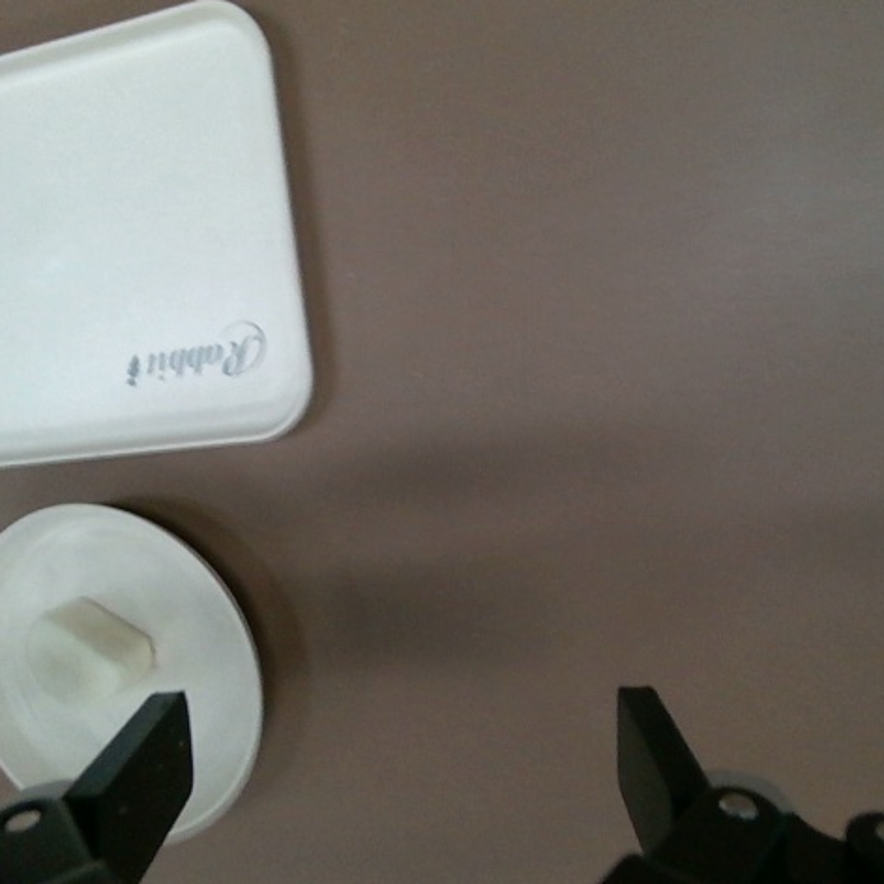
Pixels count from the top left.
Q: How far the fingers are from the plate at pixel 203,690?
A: Looks like 27.2 centimetres.
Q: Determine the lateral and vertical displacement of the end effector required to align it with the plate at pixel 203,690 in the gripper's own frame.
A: Go 12.3 centimetres to the left and 10.4 centimetres down.
